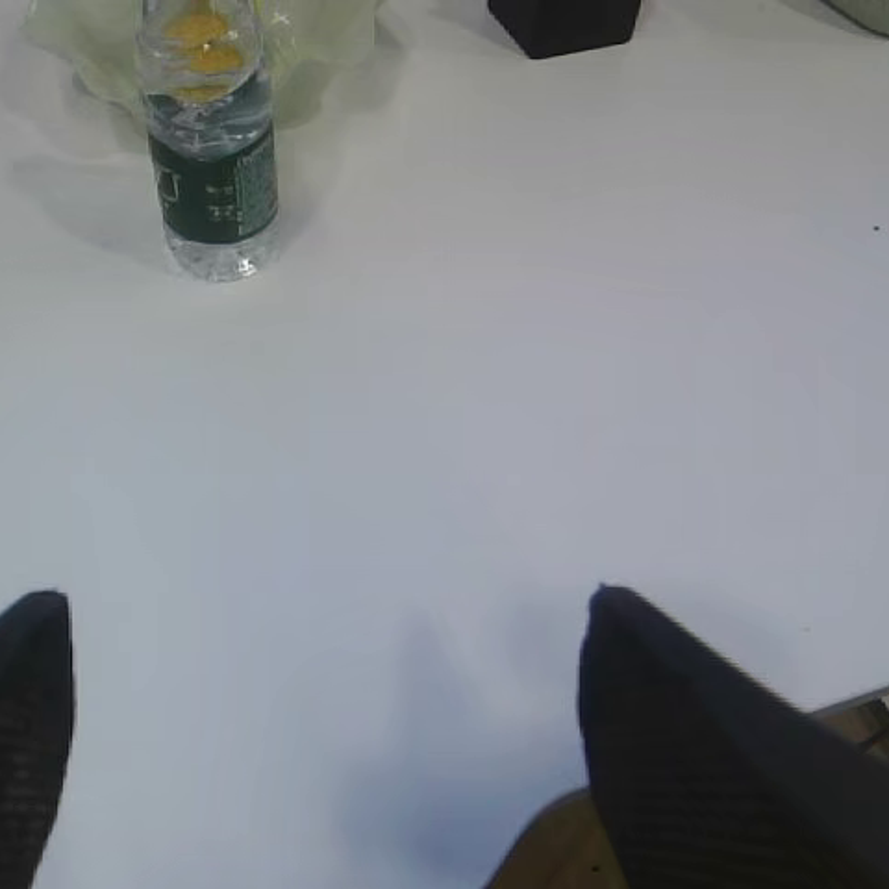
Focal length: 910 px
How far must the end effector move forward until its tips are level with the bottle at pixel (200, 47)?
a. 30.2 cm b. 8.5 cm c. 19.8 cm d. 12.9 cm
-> a.
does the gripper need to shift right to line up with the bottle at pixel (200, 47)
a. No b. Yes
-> a.
